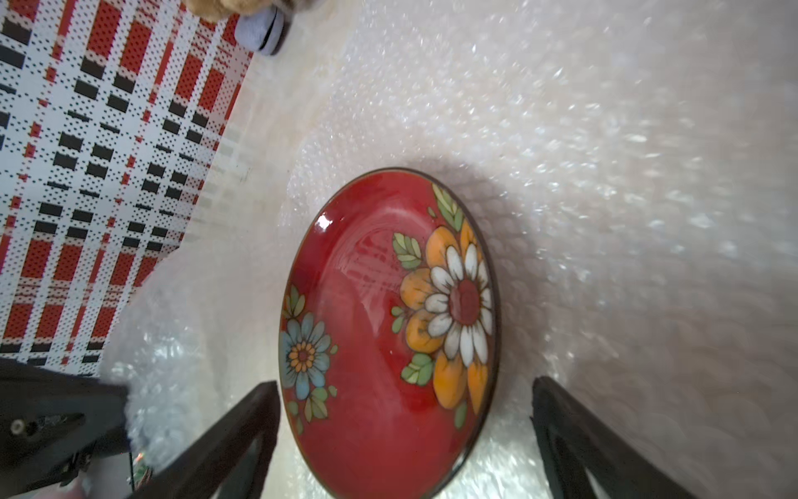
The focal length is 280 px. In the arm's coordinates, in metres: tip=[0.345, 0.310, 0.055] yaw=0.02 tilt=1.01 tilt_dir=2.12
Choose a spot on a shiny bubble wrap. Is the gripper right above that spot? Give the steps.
Shiny bubble wrap: pixel (602, 120)
Where the gripper would land: (448, 397)
Gap right in the image ≈ 0.074 m
Gap up in the image ≈ 0.099 m
Image right, in the arm's axes = (cos(yaw), sin(yaw)) = (cos(0.02), sin(0.02)) = (1.000, 0.020)
Image up, in the arm's axes = (-sin(yaw), cos(yaw)) = (-0.020, 1.000)
Move = gap right × image right + gap up × image up = 0.074 × (1.000, 0.020) + 0.099 × (-0.020, 1.000) = (0.072, 0.100) m
New position = tip + move = (0.345, 0.310) + (0.072, 0.100) = (0.417, 0.410) m
Distance to move = √(0.072² + 0.100²) = 0.123 m
Lined up (within 0.02 m)? 0.123 ≥ 0.02, so no
